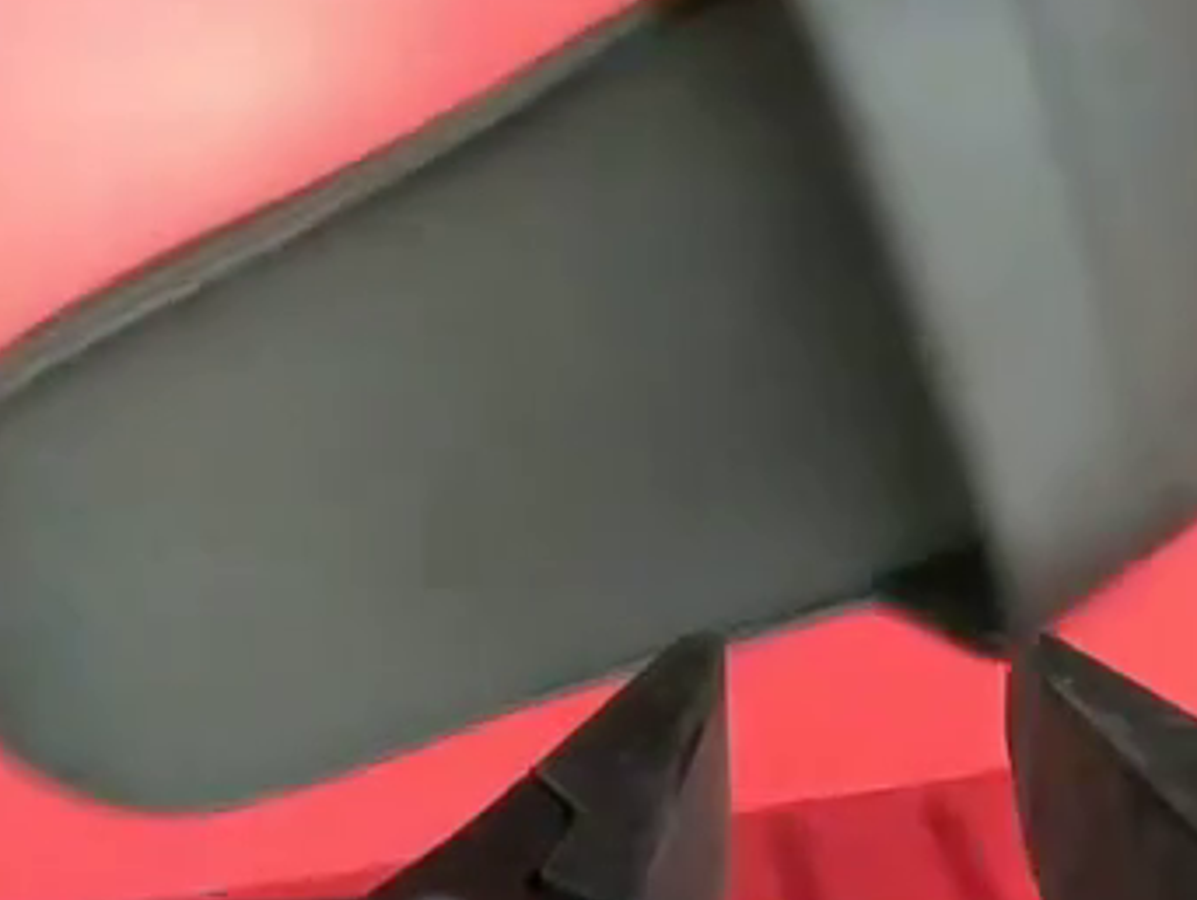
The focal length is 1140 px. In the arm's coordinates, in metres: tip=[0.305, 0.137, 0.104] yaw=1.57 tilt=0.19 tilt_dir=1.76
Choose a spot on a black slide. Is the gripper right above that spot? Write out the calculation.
Black slide: pixel (834, 309)
Going straight down, the gripper lands at: (726, 423)
Offset right in the image: about 0.019 m
Offset up in the image: about 0.019 m
Image right, in the arm's axes = (cos(yaw), sin(yaw)) = (cos(1.57), sin(1.57)) = (0.001, 1.000)
Image up, in the arm's axes = (-sin(yaw), cos(yaw)) = (-1.000, 0.001)
Move = offset right * image right + offset up * image up = 0.019 * (0.001, 1.000) + 0.019 * (-1.000, 0.001) = (-0.019, 0.019) m
New position = tip + move = (0.305, 0.137) + (-0.019, 0.019) = (0.286, 0.156) m
Distance to move = sqrt((-0.019)^2 + 0.019^2) = 0.027 m
Lined up (within 0.02 m)? 0.027 >= 0.02, so no
